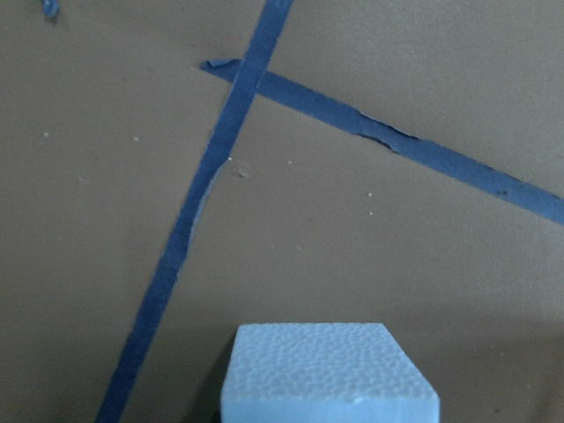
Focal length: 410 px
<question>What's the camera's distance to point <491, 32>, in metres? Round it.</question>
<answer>It's 0.16 metres away.</answer>
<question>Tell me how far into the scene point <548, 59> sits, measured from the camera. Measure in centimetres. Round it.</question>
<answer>It's 16 centimetres away.</answer>
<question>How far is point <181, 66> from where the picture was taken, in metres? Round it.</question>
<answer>Somewhere near 0.16 metres.</answer>
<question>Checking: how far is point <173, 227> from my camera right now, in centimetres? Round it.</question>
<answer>Estimated at 17 centimetres.</answer>
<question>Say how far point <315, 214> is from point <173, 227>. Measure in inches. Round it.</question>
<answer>Approximately 2 inches.</answer>
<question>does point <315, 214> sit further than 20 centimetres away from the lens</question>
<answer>no</answer>
